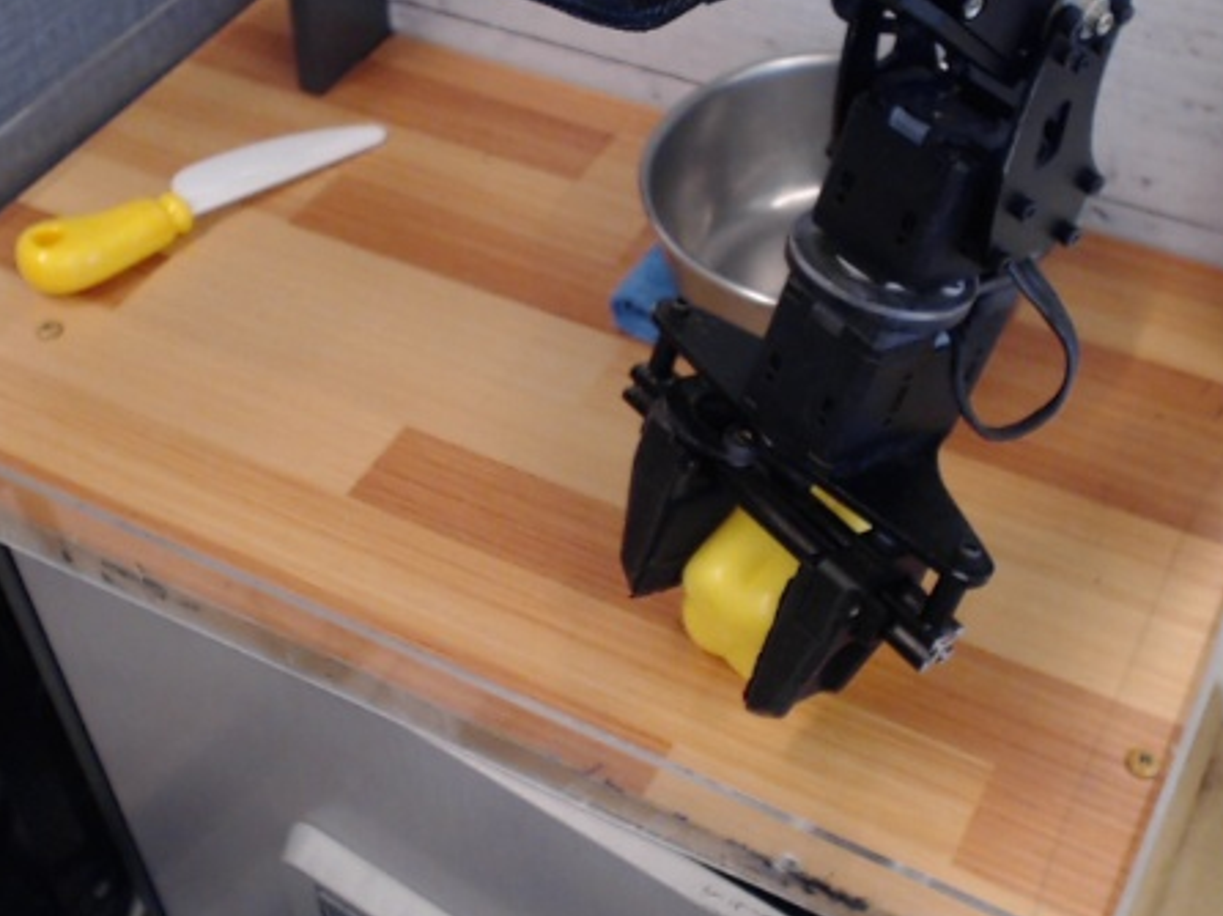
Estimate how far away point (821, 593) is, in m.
0.356
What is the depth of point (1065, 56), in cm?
29.3
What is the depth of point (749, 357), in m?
0.383
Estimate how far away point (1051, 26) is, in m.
0.289
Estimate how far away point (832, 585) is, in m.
0.353
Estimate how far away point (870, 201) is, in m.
0.327
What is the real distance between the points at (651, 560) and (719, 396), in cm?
4.6
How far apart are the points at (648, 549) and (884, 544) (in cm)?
6.6
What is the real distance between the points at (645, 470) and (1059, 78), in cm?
14.1
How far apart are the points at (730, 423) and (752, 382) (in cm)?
3.0
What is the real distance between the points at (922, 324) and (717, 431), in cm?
7.3
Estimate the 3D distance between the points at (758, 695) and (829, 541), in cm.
4.2
